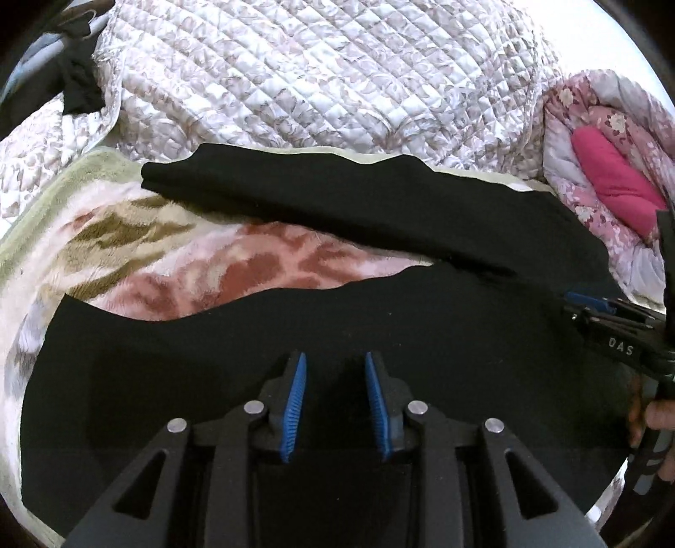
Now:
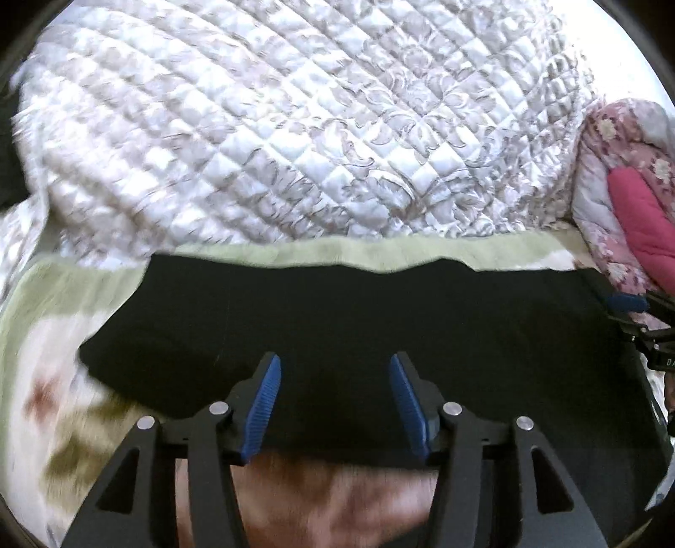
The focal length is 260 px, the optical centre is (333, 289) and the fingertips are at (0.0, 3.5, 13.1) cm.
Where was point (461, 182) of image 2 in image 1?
[427, 122]
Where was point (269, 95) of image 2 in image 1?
[295, 59]
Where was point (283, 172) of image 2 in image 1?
[299, 104]
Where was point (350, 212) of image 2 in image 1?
[344, 136]
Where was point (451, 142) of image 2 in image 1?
[418, 94]
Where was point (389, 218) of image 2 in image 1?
[373, 145]
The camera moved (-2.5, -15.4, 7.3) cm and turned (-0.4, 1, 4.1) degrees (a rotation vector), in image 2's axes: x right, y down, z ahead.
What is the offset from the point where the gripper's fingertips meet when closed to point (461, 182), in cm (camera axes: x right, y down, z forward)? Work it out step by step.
In image 1: (427, 122)
Lens distortion: too large to triangulate
Depth ≈ 26.7 cm
Right of the camera ≈ 15.5 cm
Down from the camera ≈ -13.0 cm
From the fingertips = (right, down, depth) − fingertips = (15.5, -13.0, 26.7) − (0.0, 3.5, 13.1) = (15.5, -16.5, 13.6) cm
Between the fingers? no
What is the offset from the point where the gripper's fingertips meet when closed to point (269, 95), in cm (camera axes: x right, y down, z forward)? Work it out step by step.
In image 1: (295, 59)
Lens distortion: too large to triangulate
Depth ≈ 19.2 cm
Right of the camera ≈ -6.2 cm
Down from the camera ≈ -18.7 cm
From the fingertips = (right, down, depth) − fingertips = (-6.2, -18.7, 19.2) − (0.0, 3.5, 13.1) = (-6.2, -22.2, 6.1) cm
Between the fingers? no
